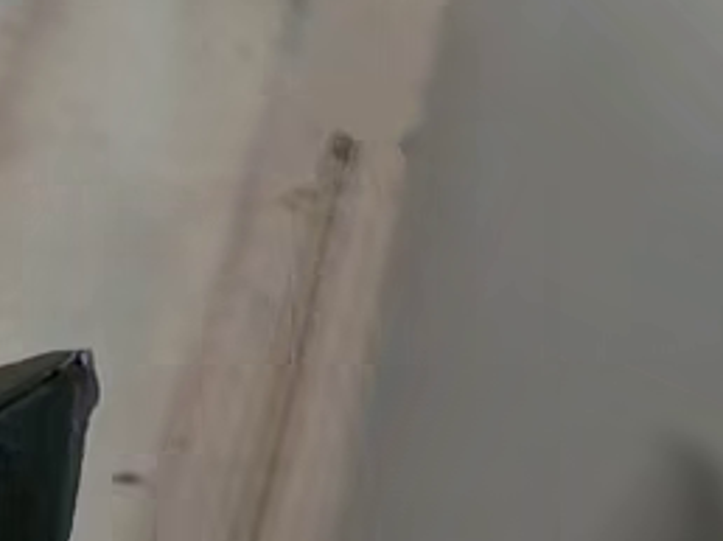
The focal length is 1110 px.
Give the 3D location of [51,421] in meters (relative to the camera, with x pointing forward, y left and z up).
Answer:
(0.093, 0.026, -0.013)

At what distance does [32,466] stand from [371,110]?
0.073 metres

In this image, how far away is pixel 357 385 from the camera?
0.410 ft

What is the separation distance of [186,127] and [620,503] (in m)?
0.071

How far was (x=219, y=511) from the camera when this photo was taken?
0.119m

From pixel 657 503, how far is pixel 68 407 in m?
0.063

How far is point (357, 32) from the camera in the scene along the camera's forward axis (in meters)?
0.149

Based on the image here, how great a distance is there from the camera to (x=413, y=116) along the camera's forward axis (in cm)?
14.3

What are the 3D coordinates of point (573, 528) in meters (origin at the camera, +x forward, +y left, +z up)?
(0.117, -0.023, -0.028)

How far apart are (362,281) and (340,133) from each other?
2.2cm

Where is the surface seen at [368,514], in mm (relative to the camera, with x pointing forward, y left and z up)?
(119, -1, -27)

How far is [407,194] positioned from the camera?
0.451 ft

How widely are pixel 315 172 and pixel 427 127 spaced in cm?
1.6

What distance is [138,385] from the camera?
0.127 meters

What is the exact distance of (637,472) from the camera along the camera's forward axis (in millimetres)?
119

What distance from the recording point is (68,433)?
97 mm

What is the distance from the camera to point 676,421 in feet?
0.399

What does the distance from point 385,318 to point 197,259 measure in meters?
0.024
